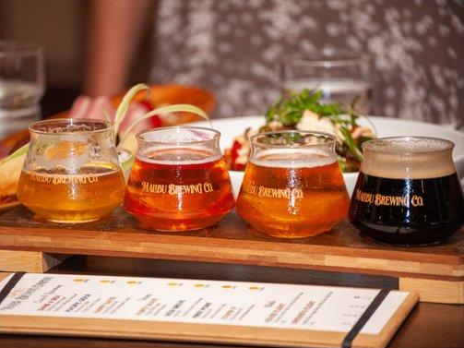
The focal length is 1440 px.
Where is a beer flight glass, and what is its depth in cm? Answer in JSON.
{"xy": [178, 180], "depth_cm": 98.3}
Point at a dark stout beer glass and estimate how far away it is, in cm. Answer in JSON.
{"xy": [408, 191], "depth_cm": 94.3}
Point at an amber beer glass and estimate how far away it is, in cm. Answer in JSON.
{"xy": [292, 185], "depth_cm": 96.2}
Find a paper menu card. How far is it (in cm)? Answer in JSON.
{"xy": [191, 300], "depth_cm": 93.0}
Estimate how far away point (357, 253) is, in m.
0.95
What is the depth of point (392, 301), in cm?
92.1
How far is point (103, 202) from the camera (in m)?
1.01
